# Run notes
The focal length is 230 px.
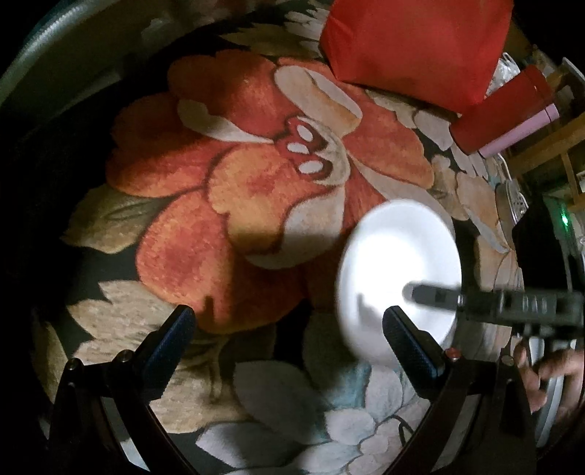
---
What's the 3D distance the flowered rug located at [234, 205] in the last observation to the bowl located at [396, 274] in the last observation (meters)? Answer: 0.136 m.
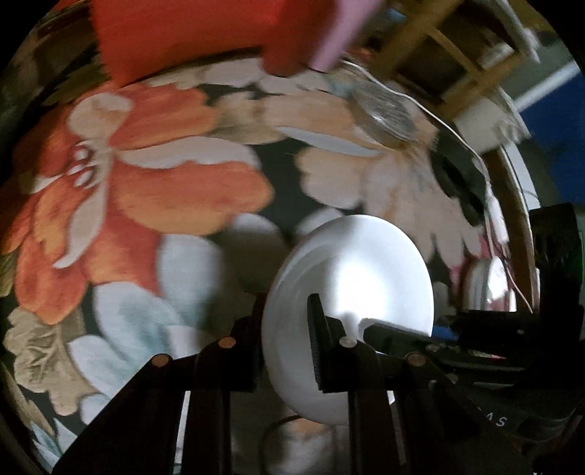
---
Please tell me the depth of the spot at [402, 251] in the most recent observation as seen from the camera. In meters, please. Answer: 0.125 m.
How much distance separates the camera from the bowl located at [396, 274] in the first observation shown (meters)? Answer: 0.166 m.
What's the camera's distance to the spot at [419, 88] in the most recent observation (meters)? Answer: 0.493 m.
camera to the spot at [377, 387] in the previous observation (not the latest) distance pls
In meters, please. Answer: 0.159 m.
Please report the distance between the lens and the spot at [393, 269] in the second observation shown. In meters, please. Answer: 0.134 m.
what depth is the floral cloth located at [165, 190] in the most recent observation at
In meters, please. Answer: 0.182 m.
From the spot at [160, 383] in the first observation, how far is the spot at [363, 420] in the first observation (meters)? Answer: 0.177 m.
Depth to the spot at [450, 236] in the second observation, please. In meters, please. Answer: 0.329 m.
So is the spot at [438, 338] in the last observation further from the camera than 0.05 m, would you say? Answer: Yes.
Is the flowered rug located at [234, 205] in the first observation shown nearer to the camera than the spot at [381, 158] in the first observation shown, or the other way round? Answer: The flowered rug located at [234, 205] in the first observation shown.
